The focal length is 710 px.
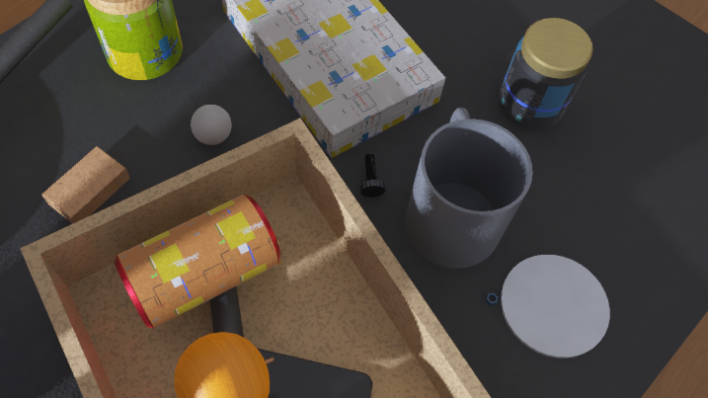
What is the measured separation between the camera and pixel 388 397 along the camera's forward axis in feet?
1.947

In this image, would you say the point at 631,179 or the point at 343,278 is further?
the point at 631,179

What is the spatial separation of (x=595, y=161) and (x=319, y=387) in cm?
36.2

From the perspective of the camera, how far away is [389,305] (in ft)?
1.999

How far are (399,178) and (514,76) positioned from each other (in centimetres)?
14.8

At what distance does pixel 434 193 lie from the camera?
22.39 inches

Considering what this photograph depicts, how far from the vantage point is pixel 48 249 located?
562 mm

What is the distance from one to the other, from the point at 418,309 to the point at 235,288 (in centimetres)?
16.4

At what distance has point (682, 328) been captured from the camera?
2.105 ft

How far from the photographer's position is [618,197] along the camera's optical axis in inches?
27.70

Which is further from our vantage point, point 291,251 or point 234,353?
point 291,251

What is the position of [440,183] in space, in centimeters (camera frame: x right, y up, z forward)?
(8.5, 1.5, 69.4)

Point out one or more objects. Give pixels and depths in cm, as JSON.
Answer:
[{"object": "mug", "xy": [468, 181], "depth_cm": 68.7}, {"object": "bolt", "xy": [372, 182], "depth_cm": 66.9}, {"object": "coaster", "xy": [555, 306], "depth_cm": 64.0}, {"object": "jar", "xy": [545, 73], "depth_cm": 65.9}]

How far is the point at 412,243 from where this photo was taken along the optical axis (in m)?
0.665

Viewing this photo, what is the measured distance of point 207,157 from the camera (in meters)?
0.699

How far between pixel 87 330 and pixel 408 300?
28.1 centimetres

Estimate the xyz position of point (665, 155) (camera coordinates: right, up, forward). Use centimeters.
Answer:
(31.6, 4.4, 73.0)
